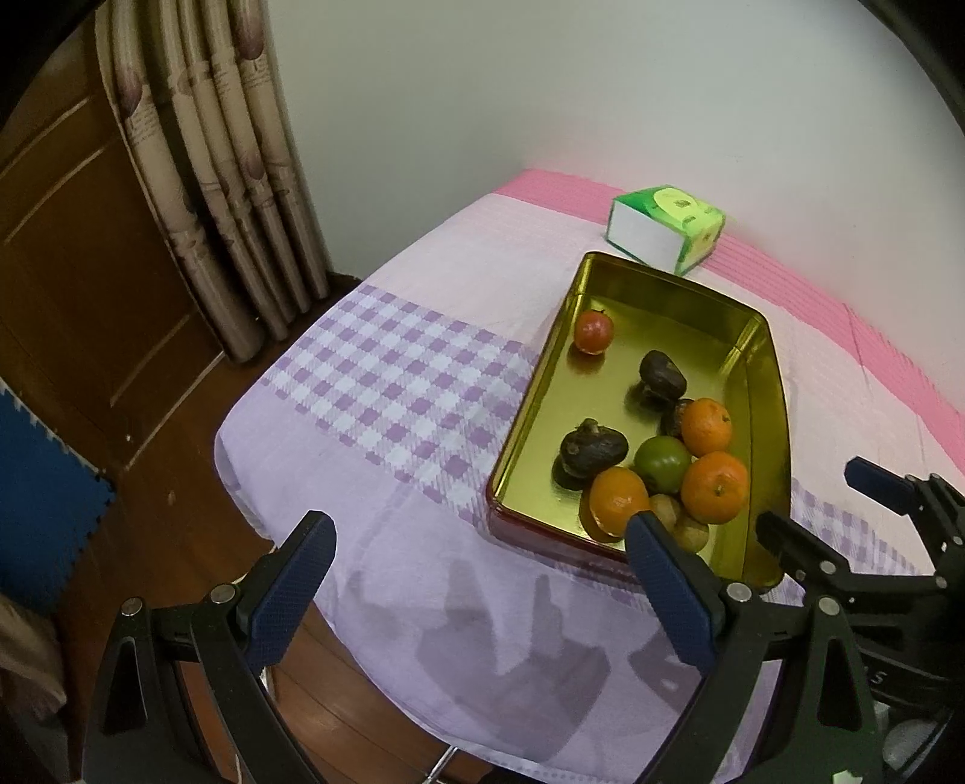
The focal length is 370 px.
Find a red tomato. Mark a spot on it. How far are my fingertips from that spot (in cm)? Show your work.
Where the fingertips would meet: pixel (479, 506), depth ≈ 13.1 cm
Red tomato: pixel (594, 327), depth ≈ 26.0 cm
Ahead = object depth - fingertip depth = 26.0 - 13.1 = 12.9 cm
Right of the fingertips ≈ 8.5 cm
Down from the fingertips ≈ -9.5 cm
Straight-line distance = √(ahead² + right² + down²) = √(12.9² + 8.5² + (-9.5)²) = 18.1 cm
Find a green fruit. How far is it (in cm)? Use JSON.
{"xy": [661, 461], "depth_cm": 19.6}
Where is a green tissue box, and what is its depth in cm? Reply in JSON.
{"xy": [668, 230], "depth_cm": 30.7}
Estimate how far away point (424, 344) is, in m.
0.289
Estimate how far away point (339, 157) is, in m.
0.687
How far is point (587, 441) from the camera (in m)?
0.201
